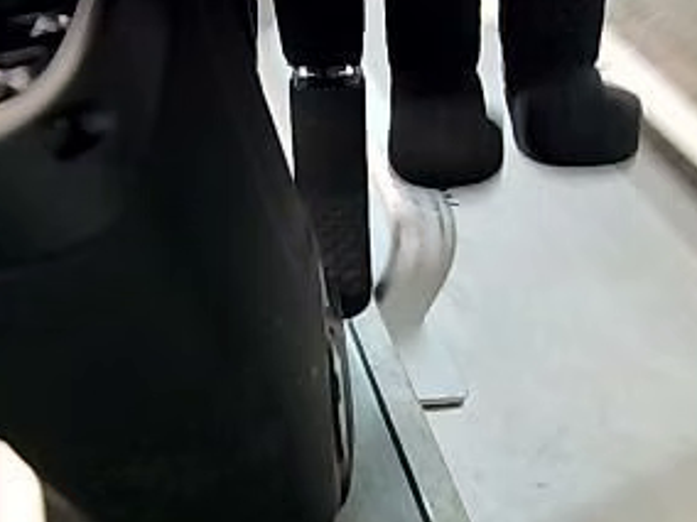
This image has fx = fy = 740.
From the camera, how far is the point at (x=150, y=248)?
A: 0.114 metres
B: 0.064 metres
Answer: B
Estimate the real-world distance between the point at (x=106, y=368) and the point at (x=150, y=248). In metres, please.
Answer: 0.013 metres.
What's the depth to the point at (x=109, y=395)?
A: 0.037 metres
B: 0.073 metres
Answer: B
